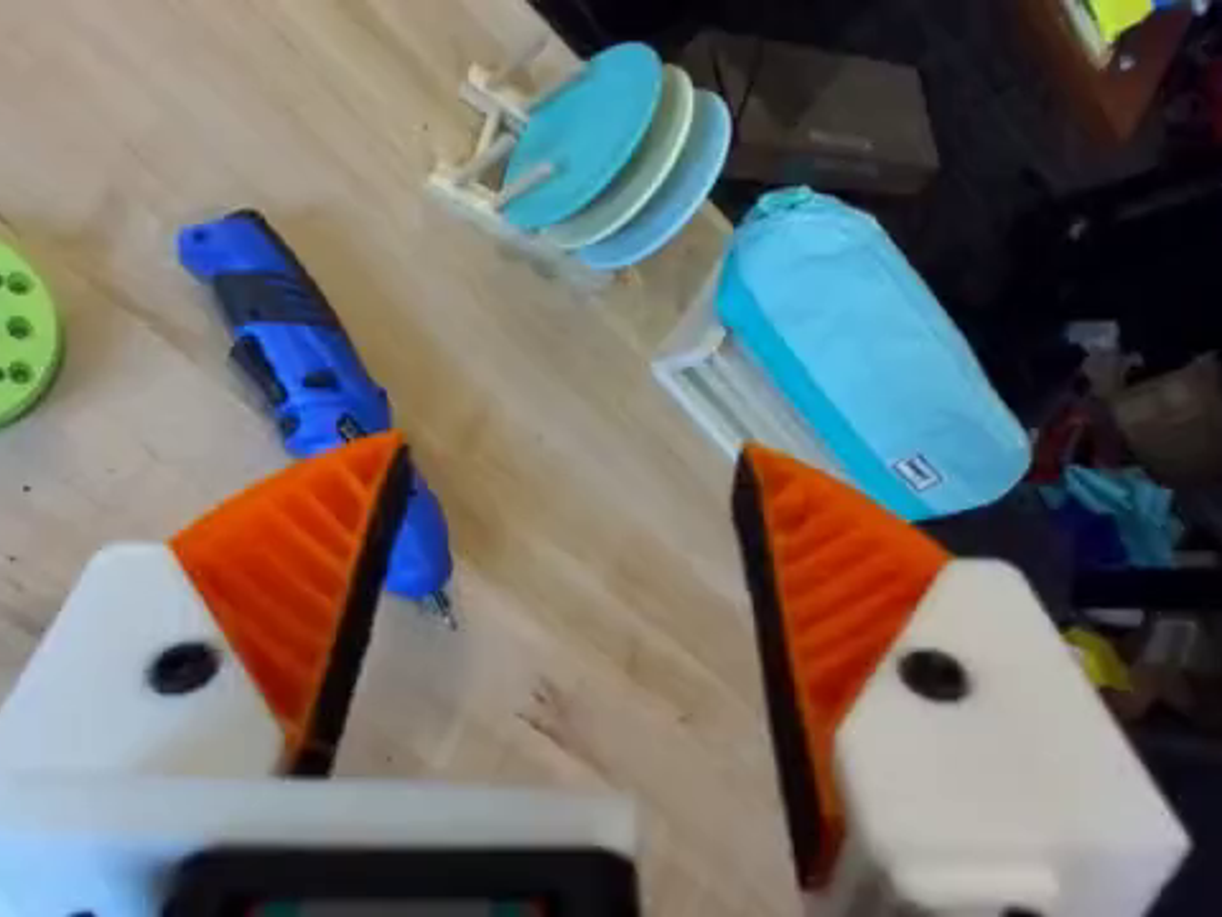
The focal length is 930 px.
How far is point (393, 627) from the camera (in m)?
0.475
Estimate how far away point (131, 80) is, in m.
0.450
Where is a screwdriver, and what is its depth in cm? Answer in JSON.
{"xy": [306, 383], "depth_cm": 43.3}
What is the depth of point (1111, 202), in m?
2.320
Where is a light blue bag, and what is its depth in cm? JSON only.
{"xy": [861, 360], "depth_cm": 53.4}
